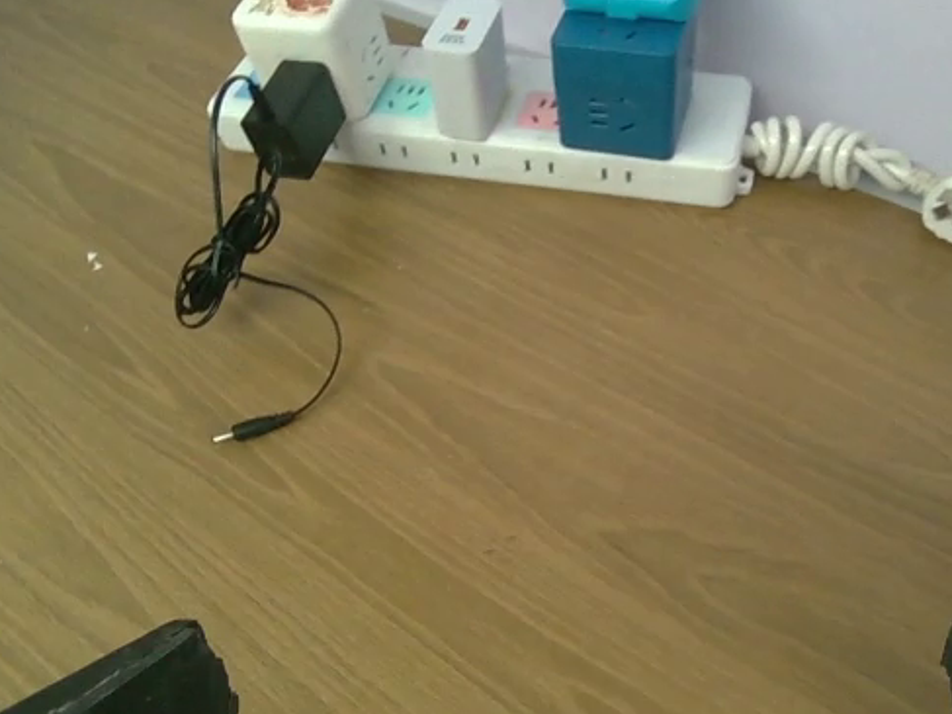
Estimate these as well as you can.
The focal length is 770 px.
**In the camera image, is it false that the blue cube at [630, 44] isn't on the white cube at [311, 24]'s right?**
yes

**If this photo were turned upside down, would the blue cube at [630, 44] show up to the left or right of the black adapter?**
left

**If the camera had to face away from the black adapter, which way would it rotate, left or right?**
right

